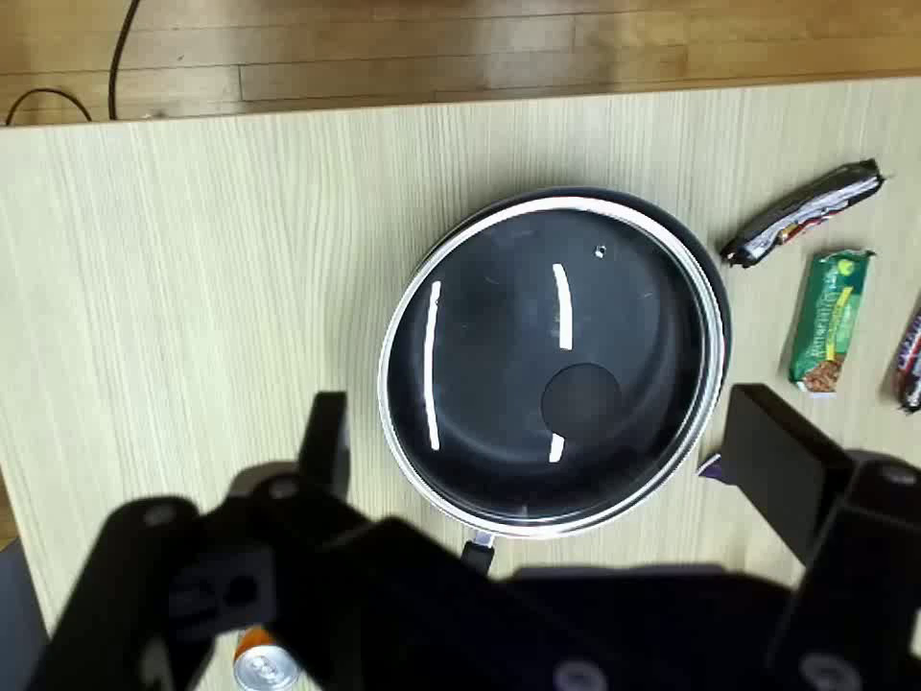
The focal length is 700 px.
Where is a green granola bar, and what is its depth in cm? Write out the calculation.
Location: (836, 270)
Opposite edges: (808, 391), (843, 251)
Span in pixels = √((843 − 808)² + (391 − 251)²) = 144 px
Real span ≈ 12.6 cm
Distance = focal length × real span ÷ span in pixels = 700 × 12.6 ÷ 144 = 61.2 cm
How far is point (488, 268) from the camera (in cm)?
57.6
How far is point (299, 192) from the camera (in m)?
0.543
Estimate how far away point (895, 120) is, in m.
0.569
